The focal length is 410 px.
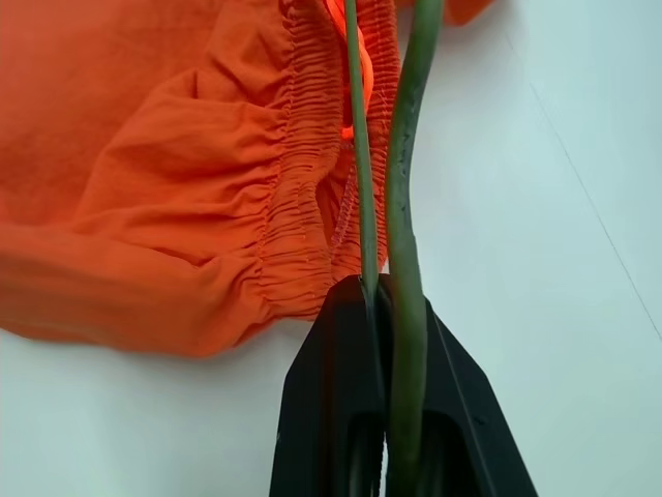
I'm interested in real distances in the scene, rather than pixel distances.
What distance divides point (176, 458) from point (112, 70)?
0.152m

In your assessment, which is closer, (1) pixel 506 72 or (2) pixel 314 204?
(2) pixel 314 204

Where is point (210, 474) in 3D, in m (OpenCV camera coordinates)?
(-0.041, 0.080, 0.142)

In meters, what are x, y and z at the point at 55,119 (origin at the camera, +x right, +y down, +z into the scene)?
(-0.103, -0.049, 0.153)

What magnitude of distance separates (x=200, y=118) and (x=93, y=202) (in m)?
0.049

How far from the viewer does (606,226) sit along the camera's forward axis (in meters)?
0.290

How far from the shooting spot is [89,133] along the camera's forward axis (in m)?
0.157

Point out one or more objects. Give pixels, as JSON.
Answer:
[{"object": "green wire", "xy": [399, 206]}]

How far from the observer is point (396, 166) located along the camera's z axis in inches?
2.58

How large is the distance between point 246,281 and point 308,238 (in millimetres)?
23

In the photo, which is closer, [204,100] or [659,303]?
[204,100]

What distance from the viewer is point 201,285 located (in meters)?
0.122

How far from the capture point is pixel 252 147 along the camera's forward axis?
0.447ft

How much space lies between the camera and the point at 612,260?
0.924 ft

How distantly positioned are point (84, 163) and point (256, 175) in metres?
0.075

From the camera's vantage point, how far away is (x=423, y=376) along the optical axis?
2.47 inches

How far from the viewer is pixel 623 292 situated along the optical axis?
0.276 metres

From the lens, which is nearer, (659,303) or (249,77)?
(249,77)
